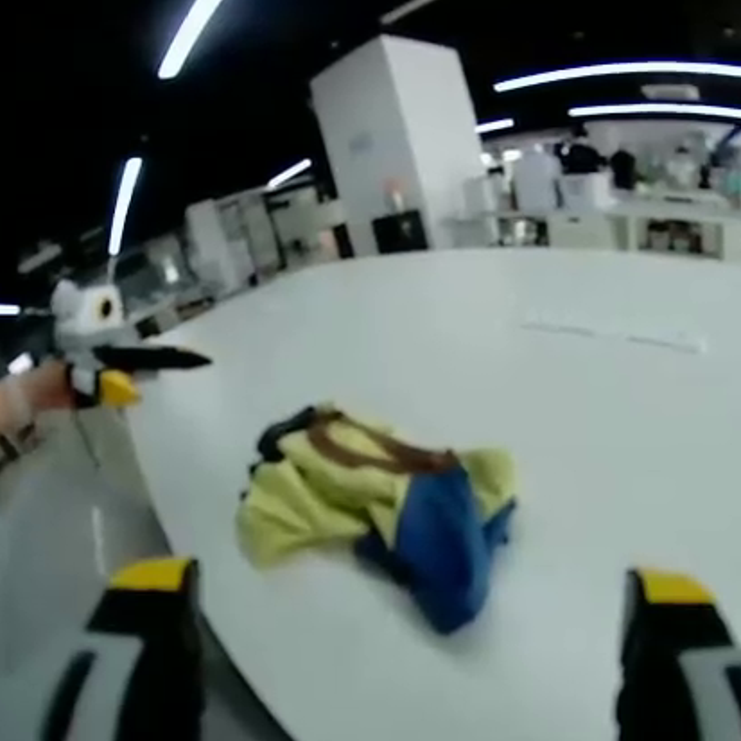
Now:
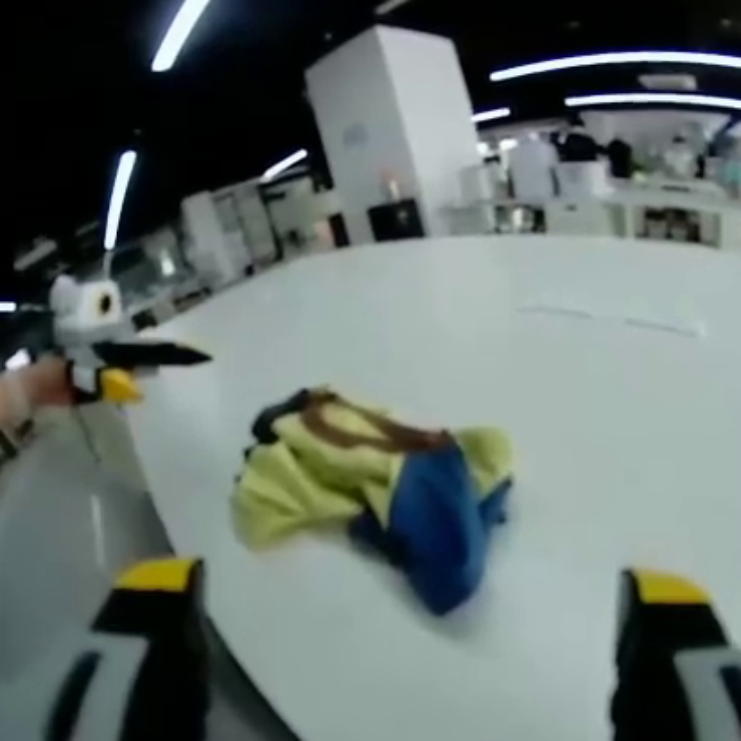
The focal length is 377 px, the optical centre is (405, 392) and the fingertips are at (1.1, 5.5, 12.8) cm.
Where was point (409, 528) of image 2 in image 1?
[415, 549]
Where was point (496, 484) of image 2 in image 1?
[500, 506]
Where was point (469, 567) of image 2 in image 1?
[473, 590]
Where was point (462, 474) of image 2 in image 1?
[466, 496]
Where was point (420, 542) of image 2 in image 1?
[425, 563]
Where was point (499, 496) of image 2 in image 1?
[503, 517]
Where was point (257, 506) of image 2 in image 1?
[262, 524]
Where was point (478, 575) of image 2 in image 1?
[482, 596]
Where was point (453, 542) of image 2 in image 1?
[457, 564]
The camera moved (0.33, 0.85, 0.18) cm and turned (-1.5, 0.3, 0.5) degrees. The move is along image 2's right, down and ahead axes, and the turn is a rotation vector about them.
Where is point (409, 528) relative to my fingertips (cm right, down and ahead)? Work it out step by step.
Same point in image 1: (415, 549)
Lens distortion: small
Corrected for the turn = (415, 549) rotated by (1.5, -0.3, -0.5) degrees = (414, 537)
Parallax in y = 537 - 528 = 9 px, too small to triangulate
Depth ≈ 22.1 cm
Right of the camera ≈ 0.3 cm
Down from the camera ≈ 8.3 cm
From the fingertips = (right, down, depth) - fingertips = (0.3, 8.3, 22.1) - (1.1, 5.5, 12.8) = (-0.8, 2.8, 9.3) cm
Between the fingers? no
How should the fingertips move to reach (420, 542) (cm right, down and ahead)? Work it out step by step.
Same point in image 1: (425, 563)
Lens distortion: too large to triangulate
Depth ≈ 21.3 cm
Right of the camera ≈ 0.9 cm
Down from the camera ≈ 9.0 cm
From the fingertips = (right, down, depth) - fingertips = (0.9, 9.0, 21.3) - (1.1, 5.5, 12.8) = (-0.2, 3.5, 8.5) cm
Between the fingers? no
